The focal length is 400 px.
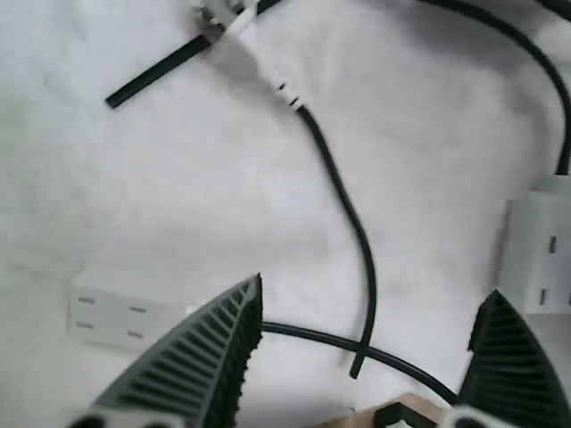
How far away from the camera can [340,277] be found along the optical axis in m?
0.183

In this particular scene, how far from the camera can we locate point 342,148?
0.557 feet

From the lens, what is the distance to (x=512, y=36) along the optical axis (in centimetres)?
15.7

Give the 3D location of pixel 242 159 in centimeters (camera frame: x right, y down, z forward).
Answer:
(-1.9, -2.4, 17.3)

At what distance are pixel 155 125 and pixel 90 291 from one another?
8.5cm

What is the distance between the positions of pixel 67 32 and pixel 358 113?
123 millimetres

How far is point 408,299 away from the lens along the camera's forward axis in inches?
7.24

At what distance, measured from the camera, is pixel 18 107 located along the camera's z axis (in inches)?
6.77

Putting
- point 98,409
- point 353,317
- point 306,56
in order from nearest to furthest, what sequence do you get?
point 98,409 < point 306,56 < point 353,317

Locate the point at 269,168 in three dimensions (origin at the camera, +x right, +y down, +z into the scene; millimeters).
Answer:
(-7, -20, 173)

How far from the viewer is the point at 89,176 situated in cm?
17.8

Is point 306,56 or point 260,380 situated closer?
point 306,56

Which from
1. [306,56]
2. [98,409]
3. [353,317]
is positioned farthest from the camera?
[353,317]

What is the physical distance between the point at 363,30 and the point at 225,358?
0.132 m

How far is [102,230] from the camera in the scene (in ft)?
0.602

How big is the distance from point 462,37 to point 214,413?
0.157 m

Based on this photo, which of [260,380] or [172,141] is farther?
[260,380]

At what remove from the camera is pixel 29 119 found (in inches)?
6.81

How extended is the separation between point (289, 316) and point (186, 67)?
11.9 cm

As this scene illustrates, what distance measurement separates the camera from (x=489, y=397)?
0.081 m

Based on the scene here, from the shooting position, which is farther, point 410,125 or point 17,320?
point 17,320

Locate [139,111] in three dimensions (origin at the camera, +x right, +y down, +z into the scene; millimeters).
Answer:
(-62, -44, 170)

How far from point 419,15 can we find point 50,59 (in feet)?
0.492
